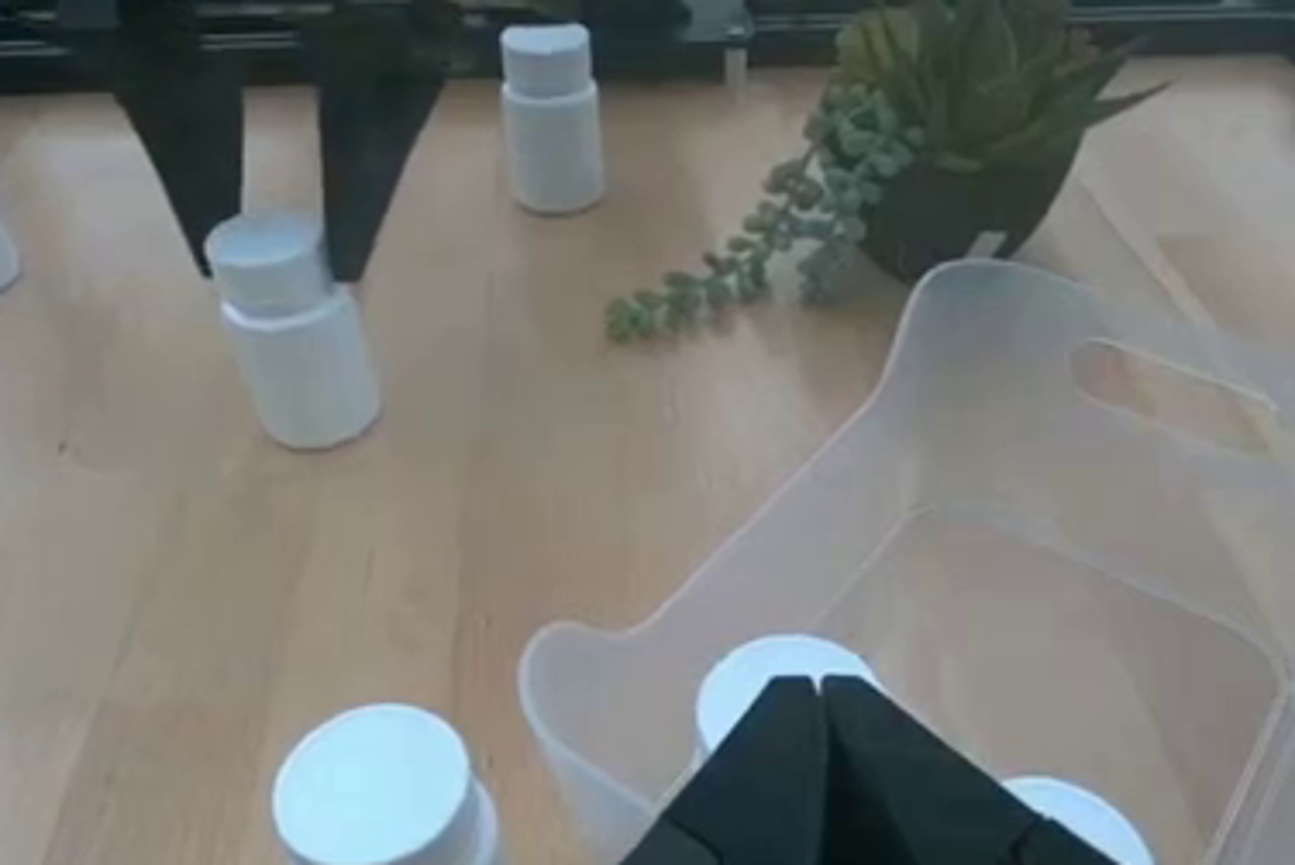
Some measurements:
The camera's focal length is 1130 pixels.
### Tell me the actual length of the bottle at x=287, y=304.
7.6 cm

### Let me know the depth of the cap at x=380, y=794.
20.4 cm

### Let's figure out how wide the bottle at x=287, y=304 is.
3.7 cm

